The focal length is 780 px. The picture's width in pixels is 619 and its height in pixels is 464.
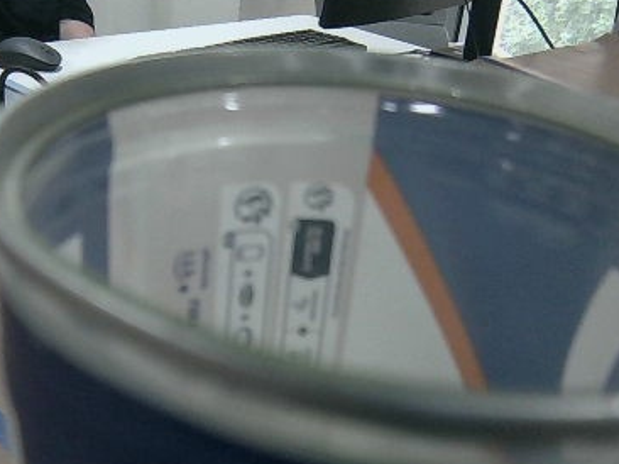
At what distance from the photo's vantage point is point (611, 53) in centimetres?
116.9

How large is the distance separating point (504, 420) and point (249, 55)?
0.311ft

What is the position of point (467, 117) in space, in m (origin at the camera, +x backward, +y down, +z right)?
(-0.186, -0.026, 0.036)

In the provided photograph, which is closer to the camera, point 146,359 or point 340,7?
point 146,359

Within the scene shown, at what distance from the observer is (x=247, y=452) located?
0.321ft

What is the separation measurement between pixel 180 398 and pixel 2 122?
0.068m

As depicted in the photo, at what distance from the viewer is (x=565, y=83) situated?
992 millimetres

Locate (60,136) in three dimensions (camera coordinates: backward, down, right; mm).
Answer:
(-145, -18, -47)

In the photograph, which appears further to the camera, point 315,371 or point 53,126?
point 53,126

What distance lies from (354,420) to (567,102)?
12.5 centimetres

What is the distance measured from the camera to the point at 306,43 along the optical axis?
1.415 meters

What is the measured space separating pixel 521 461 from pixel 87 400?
2.60 inches

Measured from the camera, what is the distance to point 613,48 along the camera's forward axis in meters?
1.206

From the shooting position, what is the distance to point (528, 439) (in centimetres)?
12.2

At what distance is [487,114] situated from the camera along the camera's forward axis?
0.185 metres

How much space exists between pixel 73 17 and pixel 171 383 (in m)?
1.540

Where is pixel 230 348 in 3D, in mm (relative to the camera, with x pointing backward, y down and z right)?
(-106, 16, -11)

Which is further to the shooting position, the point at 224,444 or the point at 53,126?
the point at 53,126

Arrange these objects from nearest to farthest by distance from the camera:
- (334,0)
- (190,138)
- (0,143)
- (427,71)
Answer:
1. (0,143)
2. (190,138)
3. (427,71)
4. (334,0)

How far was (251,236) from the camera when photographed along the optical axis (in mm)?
175

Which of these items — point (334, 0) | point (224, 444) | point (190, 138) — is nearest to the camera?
point (224, 444)

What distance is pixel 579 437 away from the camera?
0.130 meters
